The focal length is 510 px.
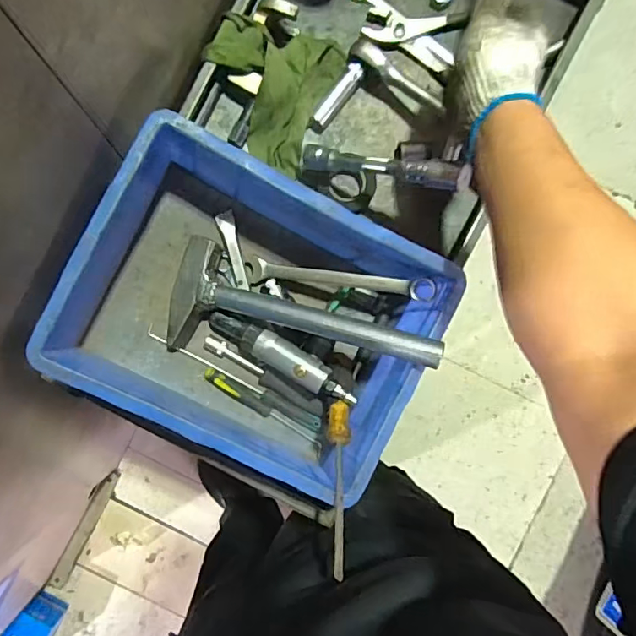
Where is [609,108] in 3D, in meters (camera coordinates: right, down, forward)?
(0.710, -0.515, 1.399)

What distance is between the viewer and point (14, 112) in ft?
1.033

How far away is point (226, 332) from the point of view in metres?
0.561

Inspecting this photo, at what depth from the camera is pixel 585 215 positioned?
359 mm

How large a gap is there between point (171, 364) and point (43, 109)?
30.3 centimetres

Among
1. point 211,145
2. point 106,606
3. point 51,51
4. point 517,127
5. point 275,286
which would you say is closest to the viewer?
point 51,51

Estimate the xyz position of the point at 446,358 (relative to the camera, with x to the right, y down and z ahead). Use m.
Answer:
(0.320, 0.109, 1.362)

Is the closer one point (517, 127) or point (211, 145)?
point (517, 127)

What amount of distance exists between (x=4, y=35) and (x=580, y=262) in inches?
14.79

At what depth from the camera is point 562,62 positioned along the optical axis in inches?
24.00

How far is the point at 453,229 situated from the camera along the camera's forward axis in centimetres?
64.0

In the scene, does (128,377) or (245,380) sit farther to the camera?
(245,380)

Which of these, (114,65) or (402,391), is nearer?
(114,65)

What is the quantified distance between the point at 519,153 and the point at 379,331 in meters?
0.188

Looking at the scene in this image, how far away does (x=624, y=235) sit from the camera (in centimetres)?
34.6

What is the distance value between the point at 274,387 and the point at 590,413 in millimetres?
345

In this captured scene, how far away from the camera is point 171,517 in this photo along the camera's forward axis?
128.5 cm

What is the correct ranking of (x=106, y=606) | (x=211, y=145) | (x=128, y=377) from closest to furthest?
(x=211, y=145), (x=128, y=377), (x=106, y=606)

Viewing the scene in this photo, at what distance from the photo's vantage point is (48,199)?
1.304 ft

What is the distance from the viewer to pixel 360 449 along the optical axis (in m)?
0.507

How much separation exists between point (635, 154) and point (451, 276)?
3.819 ft

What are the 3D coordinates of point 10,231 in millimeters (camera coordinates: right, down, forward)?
(-232, -64, 362)

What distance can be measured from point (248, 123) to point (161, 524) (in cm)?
108.3
